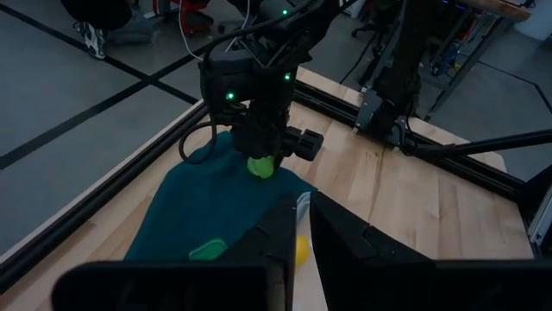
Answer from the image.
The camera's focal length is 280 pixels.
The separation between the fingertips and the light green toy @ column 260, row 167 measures 39.3 cm.
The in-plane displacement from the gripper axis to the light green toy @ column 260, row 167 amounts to 4.3 cm to the left and 13.1 cm down.
